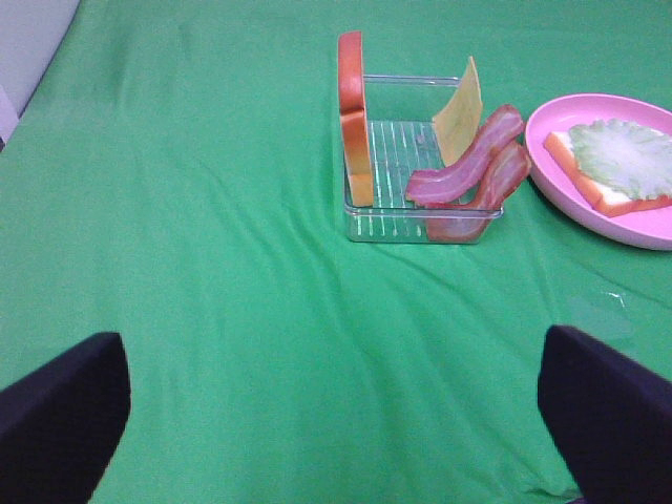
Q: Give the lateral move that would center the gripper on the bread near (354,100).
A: Right 2.1 cm.
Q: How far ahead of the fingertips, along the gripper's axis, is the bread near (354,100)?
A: 31.8 cm.
